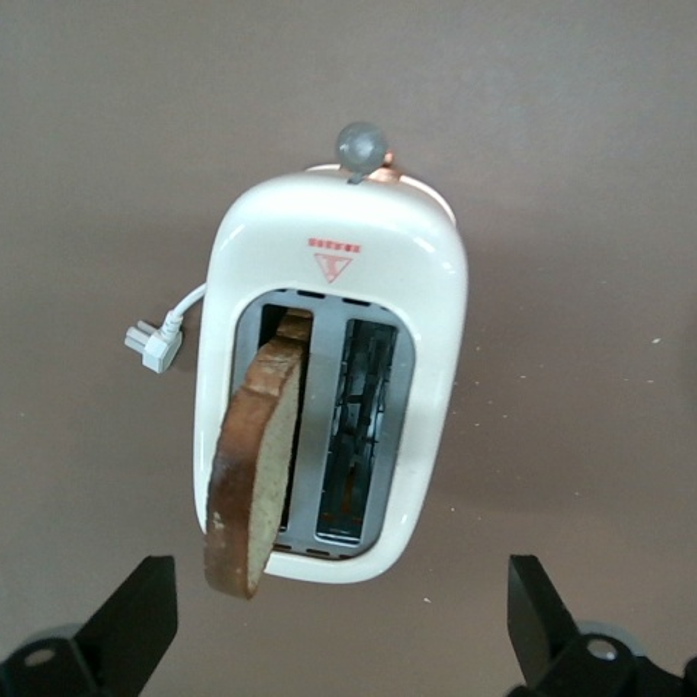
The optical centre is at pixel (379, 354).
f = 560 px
Assuming camera axes x right, y down, z forward, what's the position vector of the slice with respect to the gripper fingertips, in centimeters?
=> (-4.1, -0.9, 5.5)
